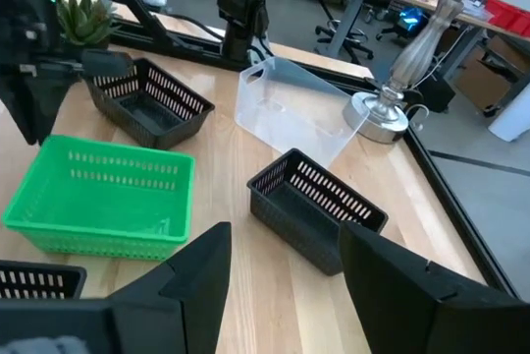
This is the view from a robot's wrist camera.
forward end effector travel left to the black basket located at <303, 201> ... 310 mm
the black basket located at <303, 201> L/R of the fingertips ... right
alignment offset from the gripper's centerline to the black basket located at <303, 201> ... 59 mm to the right, 130 mm down
